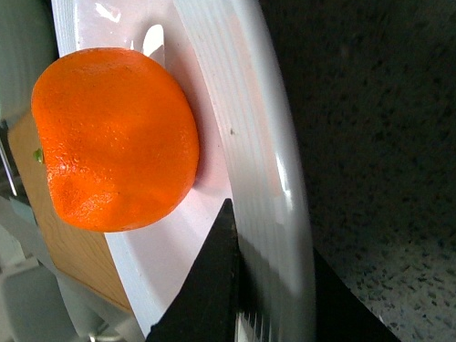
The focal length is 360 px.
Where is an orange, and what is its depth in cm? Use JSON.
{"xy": [115, 137], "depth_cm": 12.5}
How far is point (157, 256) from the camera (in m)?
0.190
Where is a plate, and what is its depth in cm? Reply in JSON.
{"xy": [220, 68], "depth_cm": 6.9}
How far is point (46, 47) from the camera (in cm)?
26.4
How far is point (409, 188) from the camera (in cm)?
10.8
